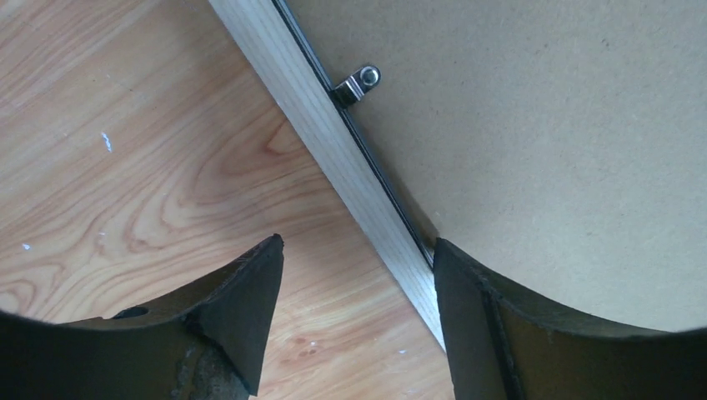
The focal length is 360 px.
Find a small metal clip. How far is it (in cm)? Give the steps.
Location: (362, 81)
Edge pixels: (337, 101), (377, 70)
Size in the image = sqrt((377 - 337)**2 + (101 - 70)**2) = 51 px
Real size ~ 1.8 cm
Distance from the camera = focal length * real size / size in the image = 360 * 1.8 / 51 = 12.7 cm
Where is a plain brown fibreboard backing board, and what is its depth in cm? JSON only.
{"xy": [531, 117], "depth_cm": 13.9}
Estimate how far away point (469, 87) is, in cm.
13.1
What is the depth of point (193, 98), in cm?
12.4
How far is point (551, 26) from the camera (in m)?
0.12
